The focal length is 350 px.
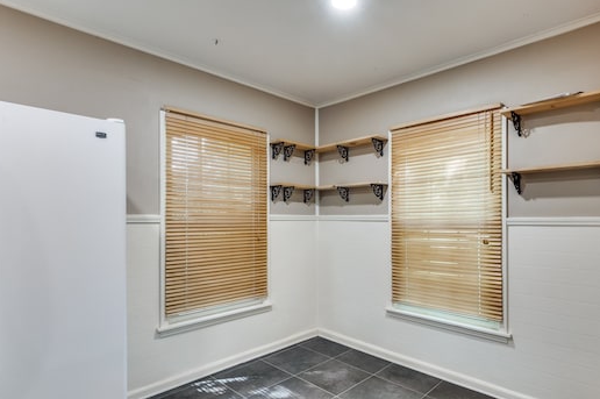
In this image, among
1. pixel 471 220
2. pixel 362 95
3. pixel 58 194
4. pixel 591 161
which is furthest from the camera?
pixel 362 95

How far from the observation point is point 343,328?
3489 millimetres

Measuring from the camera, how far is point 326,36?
2.46m

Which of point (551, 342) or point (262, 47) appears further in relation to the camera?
point (262, 47)

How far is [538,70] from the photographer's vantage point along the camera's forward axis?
7.60 ft

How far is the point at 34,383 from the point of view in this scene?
159 cm

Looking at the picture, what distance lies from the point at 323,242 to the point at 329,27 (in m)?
2.09

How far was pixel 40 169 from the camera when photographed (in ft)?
5.45

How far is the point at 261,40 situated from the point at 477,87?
1.63 meters

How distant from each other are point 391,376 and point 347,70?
2557mm

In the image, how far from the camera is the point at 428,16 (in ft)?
7.13

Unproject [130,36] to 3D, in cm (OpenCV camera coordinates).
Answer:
(-114, -110, 257)

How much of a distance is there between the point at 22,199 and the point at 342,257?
2571 millimetres

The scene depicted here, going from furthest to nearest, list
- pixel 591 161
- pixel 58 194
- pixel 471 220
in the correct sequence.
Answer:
pixel 471 220
pixel 591 161
pixel 58 194

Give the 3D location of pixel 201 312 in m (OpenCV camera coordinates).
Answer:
(-0.80, 0.93, 2.93)

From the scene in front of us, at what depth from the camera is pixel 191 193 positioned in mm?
2893

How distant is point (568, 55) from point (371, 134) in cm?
159

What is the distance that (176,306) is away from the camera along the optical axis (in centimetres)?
276

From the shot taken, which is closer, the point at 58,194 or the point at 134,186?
the point at 58,194

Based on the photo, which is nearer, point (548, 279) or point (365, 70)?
point (548, 279)

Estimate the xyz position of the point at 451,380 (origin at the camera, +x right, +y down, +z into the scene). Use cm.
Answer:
(120, 143, 261)

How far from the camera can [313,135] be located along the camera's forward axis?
3872 millimetres

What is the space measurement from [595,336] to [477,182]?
1230 millimetres
